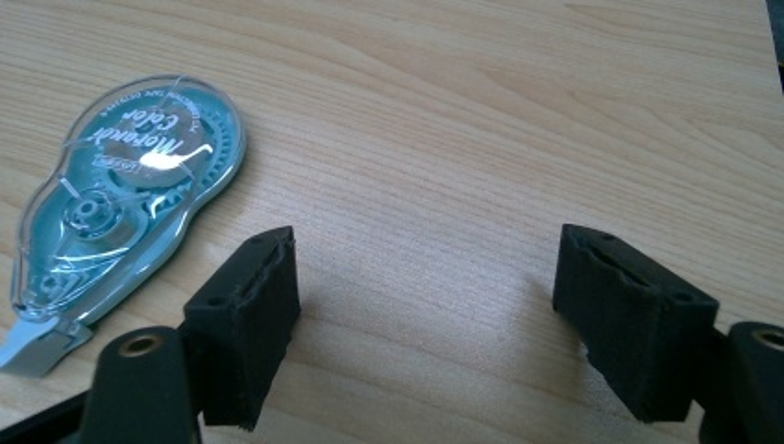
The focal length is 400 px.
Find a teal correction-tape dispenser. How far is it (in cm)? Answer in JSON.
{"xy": [154, 145], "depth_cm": 11.8}
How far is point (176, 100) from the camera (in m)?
0.126
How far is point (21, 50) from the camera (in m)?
0.161
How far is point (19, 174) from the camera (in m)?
0.130
